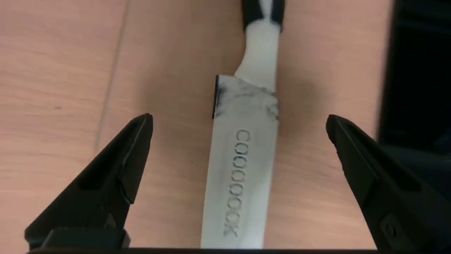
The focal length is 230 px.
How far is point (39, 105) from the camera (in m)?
0.171
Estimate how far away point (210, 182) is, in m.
0.162
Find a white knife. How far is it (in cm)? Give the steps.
Location: (246, 104)
Edges: (214, 121), (277, 127)
Span in pixels = √((277 - 214)² + (127 - 121)²) = 63 px
Actual span ≈ 4.7 cm
Depth = focal length × actual span / span in pixels = 230 × 4.7 / 63 = 17.2 cm
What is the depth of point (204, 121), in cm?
17.6
